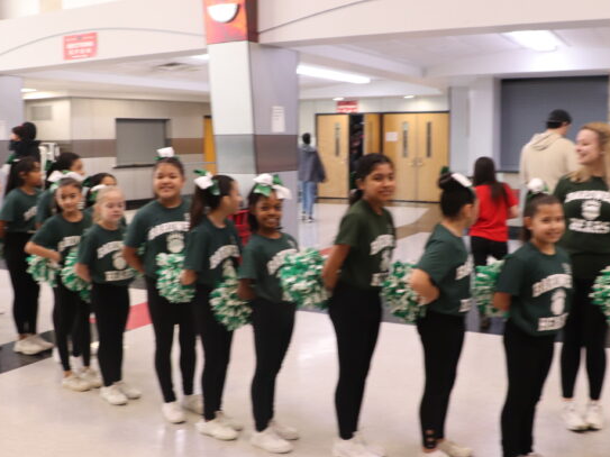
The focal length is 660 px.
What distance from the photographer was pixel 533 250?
8.62 ft

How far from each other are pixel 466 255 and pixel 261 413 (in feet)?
4.07

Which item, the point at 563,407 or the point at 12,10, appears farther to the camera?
the point at 12,10

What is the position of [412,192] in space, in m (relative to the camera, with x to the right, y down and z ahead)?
(2.54, -0.85, 15.39)

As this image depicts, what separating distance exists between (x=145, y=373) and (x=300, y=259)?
189cm

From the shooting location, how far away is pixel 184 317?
3410 millimetres

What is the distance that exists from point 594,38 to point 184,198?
6.91m

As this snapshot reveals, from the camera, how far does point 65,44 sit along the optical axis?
7.84m

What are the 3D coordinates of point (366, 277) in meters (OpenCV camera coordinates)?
(0.26, 0.21, 2.79)

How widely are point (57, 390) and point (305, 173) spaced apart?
7.93 metres

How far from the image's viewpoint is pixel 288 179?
6.71m

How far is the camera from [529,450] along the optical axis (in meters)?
2.85

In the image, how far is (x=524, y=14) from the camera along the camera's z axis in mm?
5030

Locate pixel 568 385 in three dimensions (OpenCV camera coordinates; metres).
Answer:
(1.35, 0.80, 3.31)

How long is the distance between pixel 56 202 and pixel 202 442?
5.65ft

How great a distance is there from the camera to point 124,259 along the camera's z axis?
3.54 meters

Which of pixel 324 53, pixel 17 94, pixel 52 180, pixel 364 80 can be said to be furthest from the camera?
pixel 364 80

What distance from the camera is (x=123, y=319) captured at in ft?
12.1

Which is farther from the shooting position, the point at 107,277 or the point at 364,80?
the point at 364,80

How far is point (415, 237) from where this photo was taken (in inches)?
380

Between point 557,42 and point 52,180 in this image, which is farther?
point 557,42

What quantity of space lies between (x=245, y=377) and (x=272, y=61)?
346 centimetres

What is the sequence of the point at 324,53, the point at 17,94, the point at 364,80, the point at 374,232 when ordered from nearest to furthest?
the point at 374,232
the point at 324,53
the point at 17,94
the point at 364,80
